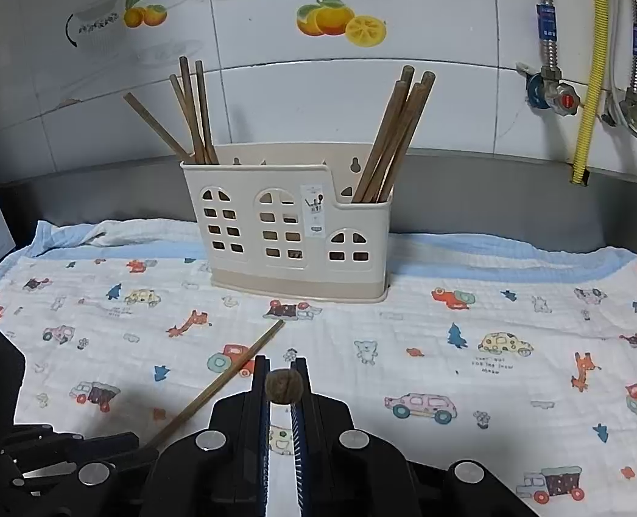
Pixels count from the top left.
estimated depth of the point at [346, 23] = 36.3 centimeters.
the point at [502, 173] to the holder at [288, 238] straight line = 27.0 centimeters.
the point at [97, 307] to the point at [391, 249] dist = 35.4 centimeters.
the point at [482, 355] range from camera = 30.0 centimeters.
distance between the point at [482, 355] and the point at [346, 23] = 36.9 centimeters.
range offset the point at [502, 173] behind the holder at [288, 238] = 5.8 centimeters.
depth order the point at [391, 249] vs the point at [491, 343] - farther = The point at [391, 249].
